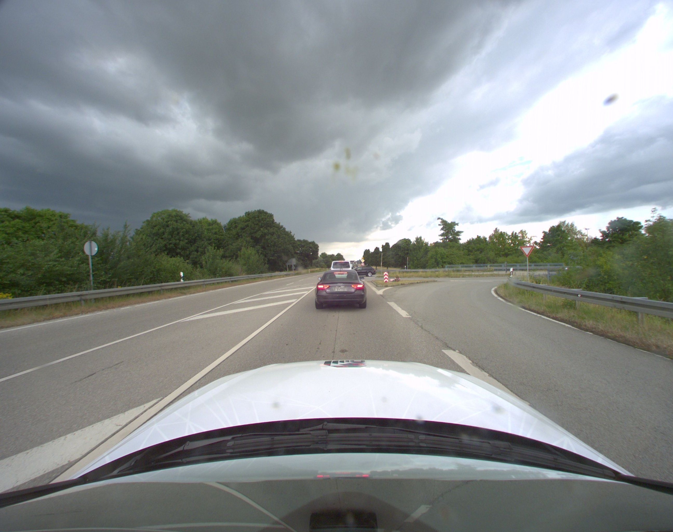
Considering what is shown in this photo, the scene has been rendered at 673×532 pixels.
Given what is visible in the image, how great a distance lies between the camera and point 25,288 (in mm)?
8915

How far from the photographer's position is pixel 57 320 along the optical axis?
25.5ft

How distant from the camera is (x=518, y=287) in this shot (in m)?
11.8

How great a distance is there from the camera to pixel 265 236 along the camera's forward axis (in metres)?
43.7

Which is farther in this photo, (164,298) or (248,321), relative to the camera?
(164,298)

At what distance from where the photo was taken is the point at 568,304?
7865mm

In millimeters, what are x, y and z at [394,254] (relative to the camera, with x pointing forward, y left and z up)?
(72612, -15410, 2841)

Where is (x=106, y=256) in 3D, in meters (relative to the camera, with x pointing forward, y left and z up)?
(12.59, 11.76, 0.40)

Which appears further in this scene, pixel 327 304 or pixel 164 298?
pixel 164 298

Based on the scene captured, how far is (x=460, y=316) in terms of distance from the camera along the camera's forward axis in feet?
24.3

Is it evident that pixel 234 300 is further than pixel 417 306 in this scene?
Yes

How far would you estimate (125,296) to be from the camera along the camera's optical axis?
1153 cm

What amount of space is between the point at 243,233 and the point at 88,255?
35.7 metres

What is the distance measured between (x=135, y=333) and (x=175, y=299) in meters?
7.18

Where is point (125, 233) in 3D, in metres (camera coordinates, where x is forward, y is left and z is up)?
(13.01, 11.13, 1.58)

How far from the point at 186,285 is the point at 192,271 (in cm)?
484

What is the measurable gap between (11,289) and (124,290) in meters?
3.14

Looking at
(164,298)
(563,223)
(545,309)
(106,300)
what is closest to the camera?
(545,309)

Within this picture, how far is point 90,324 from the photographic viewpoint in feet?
23.2

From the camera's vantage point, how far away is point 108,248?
1276cm

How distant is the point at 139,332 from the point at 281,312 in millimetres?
3724

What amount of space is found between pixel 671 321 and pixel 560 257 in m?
44.2

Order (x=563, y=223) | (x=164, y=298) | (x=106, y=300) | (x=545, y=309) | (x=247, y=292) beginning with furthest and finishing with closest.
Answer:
(x=563, y=223)
(x=247, y=292)
(x=164, y=298)
(x=106, y=300)
(x=545, y=309)
